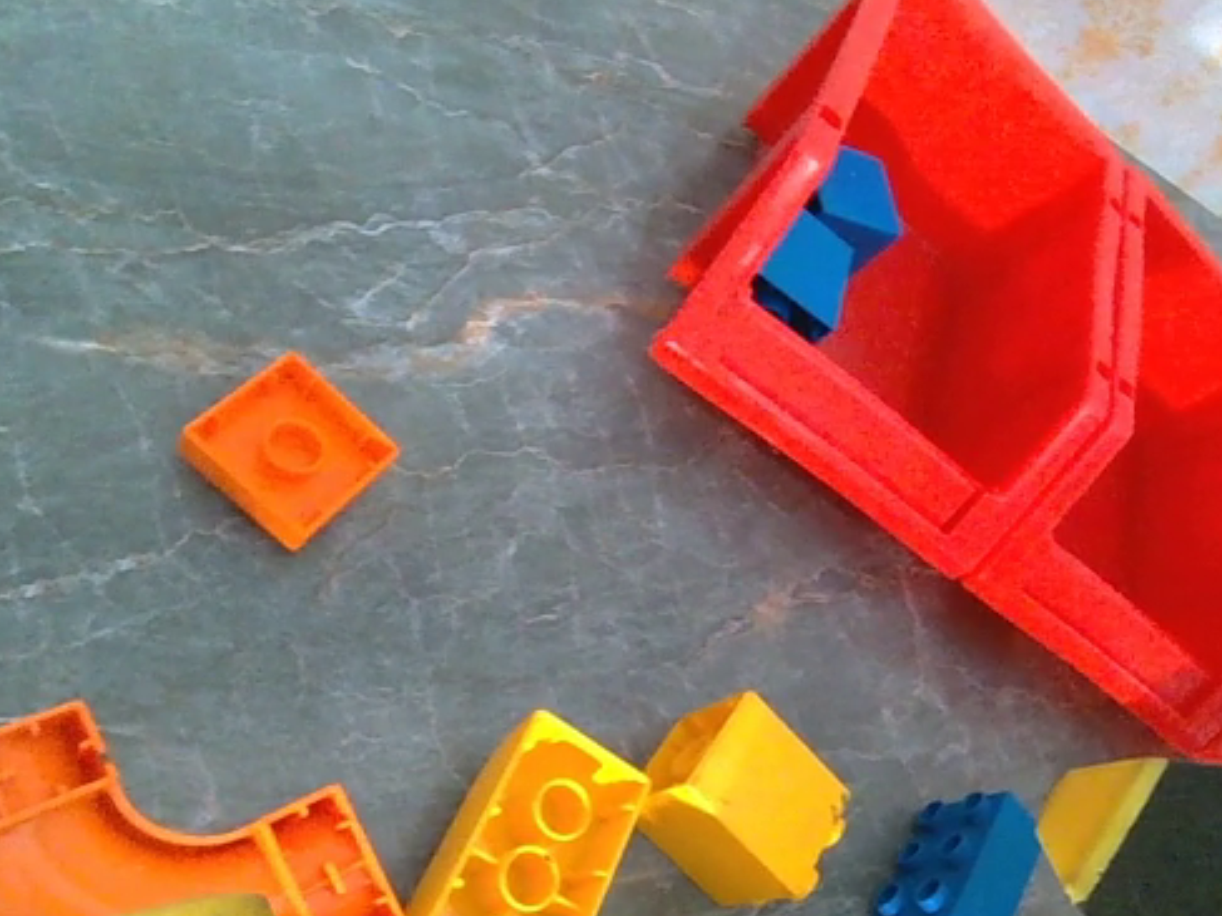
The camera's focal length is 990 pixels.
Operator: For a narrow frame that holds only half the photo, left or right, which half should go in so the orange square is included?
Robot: left
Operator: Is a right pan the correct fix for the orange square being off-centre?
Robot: no
